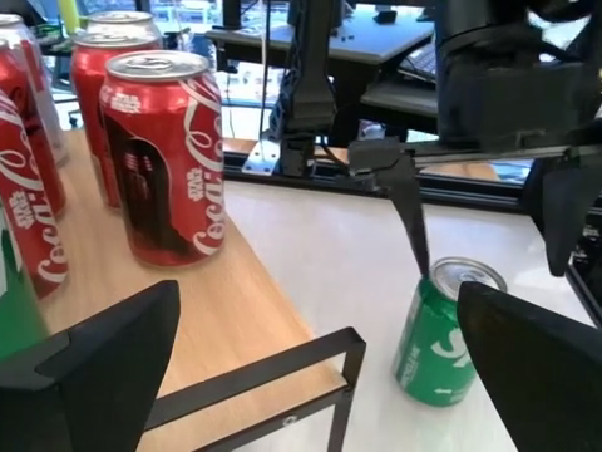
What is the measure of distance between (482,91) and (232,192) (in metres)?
0.446

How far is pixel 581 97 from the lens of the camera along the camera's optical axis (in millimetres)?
220

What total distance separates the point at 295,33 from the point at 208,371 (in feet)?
1.572

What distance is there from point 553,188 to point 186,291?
0.254 metres

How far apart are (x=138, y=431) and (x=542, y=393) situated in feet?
0.264

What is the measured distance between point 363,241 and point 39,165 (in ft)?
1.288

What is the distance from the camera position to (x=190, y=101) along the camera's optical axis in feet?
0.652

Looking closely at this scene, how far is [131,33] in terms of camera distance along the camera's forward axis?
262mm

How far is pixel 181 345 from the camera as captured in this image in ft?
0.683

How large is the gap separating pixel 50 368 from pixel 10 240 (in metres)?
0.104

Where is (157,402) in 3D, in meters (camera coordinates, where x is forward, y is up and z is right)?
(0.147, -0.066, -0.054)

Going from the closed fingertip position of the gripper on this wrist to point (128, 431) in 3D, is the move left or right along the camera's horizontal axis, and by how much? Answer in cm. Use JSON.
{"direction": "left", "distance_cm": 3.6}

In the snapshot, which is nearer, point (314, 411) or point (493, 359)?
point (493, 359)

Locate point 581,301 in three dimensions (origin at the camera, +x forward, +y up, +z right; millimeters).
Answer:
(486, -87, 319)

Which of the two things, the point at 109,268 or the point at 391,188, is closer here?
the point at 109,268

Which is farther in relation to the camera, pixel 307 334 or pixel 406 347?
pixel 406 347

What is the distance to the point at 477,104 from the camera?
242mm

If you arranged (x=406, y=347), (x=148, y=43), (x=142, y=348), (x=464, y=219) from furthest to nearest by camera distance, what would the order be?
(x=464, y=219) > (x=406, y=347) > (x=148, y=43) > (x=142, y=348)

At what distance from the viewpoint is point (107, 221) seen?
0.296 meters

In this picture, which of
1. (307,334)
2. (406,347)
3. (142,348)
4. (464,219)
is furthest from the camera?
(464,219)

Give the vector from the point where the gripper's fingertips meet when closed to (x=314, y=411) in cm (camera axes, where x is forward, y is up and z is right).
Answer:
(8.9, -7.1, 0.5)

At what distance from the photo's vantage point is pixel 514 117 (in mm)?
234

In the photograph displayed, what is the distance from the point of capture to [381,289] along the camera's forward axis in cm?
47.8

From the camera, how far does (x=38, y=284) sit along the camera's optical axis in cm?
21.2

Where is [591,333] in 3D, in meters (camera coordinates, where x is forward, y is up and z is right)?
(0.076, -0.019, 0.052)

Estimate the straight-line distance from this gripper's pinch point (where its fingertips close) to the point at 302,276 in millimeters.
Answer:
376

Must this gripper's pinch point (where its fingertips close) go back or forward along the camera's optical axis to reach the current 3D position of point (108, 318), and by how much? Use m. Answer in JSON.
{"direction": "back", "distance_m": 0.031}
